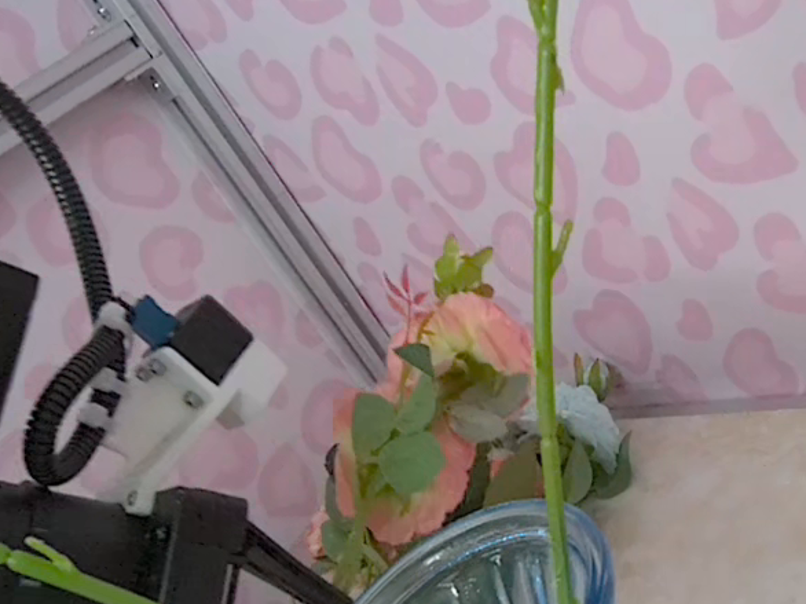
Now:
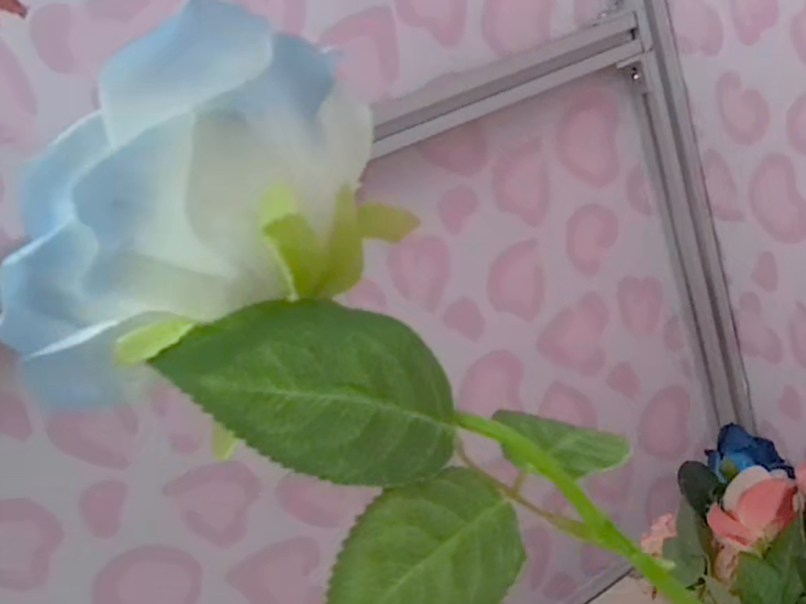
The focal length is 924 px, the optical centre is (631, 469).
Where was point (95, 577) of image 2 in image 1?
out of view
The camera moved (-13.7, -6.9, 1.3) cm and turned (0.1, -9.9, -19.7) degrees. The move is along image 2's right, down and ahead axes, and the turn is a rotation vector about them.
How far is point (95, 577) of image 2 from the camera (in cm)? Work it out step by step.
Same point in image 1: out of view, so can't triangulate
Depth by eye ≈ 64.7 cm
